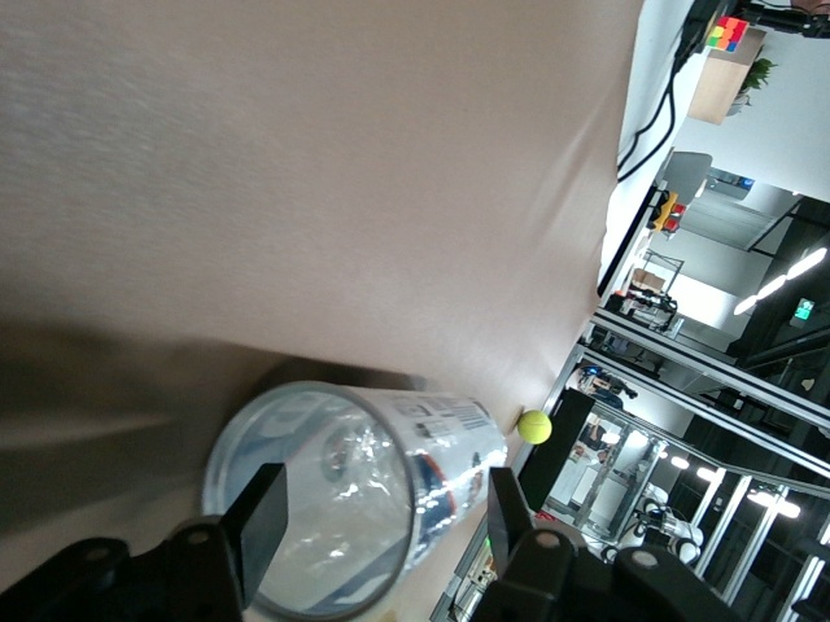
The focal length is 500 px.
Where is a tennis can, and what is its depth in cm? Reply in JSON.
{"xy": [349, 493], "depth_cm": 19.3}
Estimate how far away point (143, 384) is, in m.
0.129
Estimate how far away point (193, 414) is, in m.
0.151
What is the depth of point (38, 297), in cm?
9.6
